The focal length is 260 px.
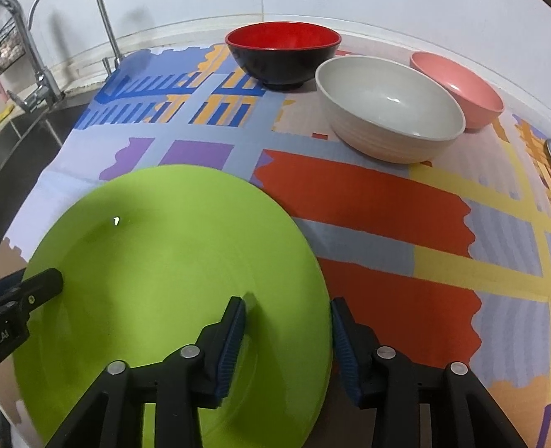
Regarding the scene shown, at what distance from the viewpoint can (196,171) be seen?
0.156 m

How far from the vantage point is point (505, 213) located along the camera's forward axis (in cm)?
16.3

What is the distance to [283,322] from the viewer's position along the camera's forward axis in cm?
10.4

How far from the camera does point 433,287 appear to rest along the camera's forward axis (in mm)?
135

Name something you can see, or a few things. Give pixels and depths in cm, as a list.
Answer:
- red bowl [282, 53]: 18.2 cm
- patterned mat [365, 203]: 17.0 cm
- grey bowl [390, 107]: 21.2 cm
- pink bowl [461, 86]: 22.9 cm

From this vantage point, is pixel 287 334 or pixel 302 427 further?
pixel 287 334

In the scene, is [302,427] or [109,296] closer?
[302,427]

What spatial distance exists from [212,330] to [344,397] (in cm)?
8.0

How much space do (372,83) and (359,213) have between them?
5.46 inches

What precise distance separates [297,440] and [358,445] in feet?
0.175

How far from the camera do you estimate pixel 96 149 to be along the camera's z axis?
0.221 metres

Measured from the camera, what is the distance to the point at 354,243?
153mm

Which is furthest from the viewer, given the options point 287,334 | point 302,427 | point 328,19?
point 328,19

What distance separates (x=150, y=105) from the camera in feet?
0.831

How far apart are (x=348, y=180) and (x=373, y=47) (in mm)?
248

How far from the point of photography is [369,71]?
0.200 metres

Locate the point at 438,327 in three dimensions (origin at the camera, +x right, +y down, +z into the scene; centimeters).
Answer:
(9.7, 6.2, 12.1)

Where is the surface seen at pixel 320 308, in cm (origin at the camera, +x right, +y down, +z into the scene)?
(1.9, 3.5, 10.3)
